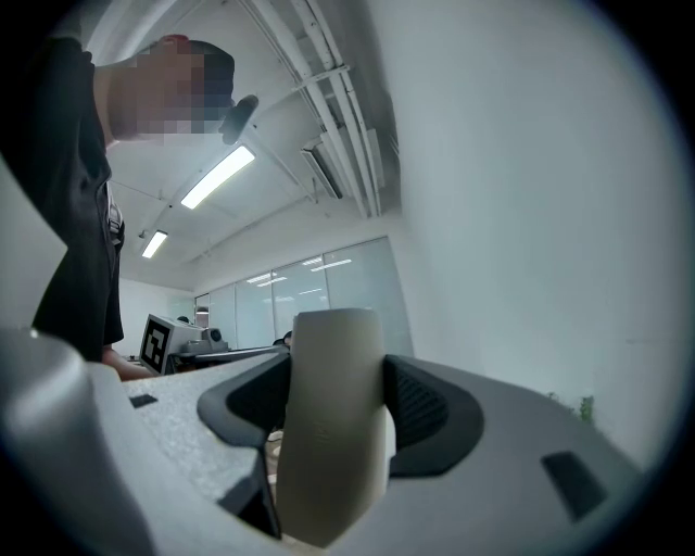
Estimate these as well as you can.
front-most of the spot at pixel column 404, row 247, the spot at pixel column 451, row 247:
The spot at pixel column 451, row 247
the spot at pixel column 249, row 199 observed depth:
2.31 m
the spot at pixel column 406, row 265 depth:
2.11 m
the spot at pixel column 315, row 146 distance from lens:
1.34 m
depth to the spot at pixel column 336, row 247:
2.48 m
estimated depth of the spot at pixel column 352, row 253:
2.41 m
